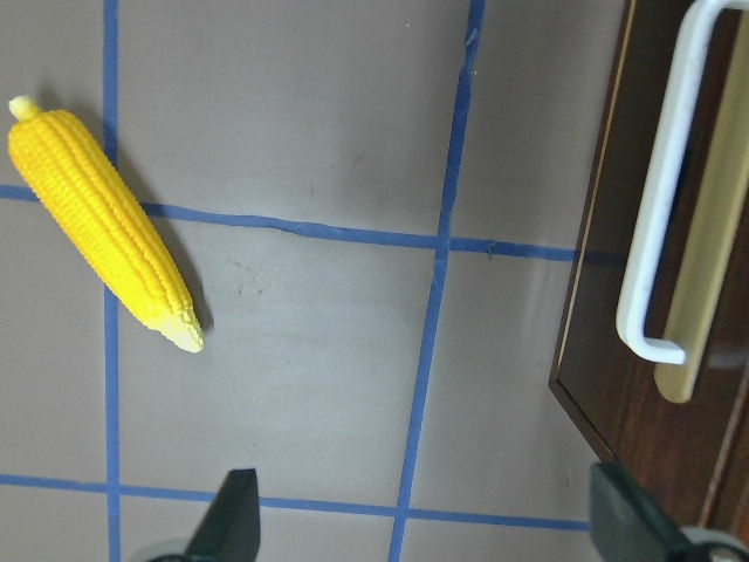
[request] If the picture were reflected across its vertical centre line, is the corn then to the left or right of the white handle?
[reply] Right
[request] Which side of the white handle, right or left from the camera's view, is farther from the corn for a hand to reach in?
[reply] Right
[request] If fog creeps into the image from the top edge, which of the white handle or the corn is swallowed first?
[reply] The white handle
